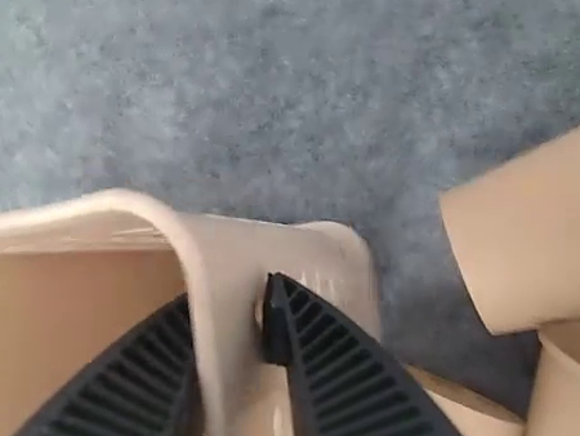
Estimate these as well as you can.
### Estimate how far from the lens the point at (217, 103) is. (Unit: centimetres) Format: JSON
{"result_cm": 27.1}

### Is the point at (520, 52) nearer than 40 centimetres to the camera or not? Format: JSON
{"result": true}

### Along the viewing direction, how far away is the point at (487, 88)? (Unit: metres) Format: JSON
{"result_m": 0.235}

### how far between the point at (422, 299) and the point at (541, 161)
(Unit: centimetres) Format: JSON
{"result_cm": 7.9}

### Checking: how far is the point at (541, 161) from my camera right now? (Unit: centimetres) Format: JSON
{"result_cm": 18.3}

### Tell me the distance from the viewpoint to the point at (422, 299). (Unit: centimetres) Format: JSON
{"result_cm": 23.8}

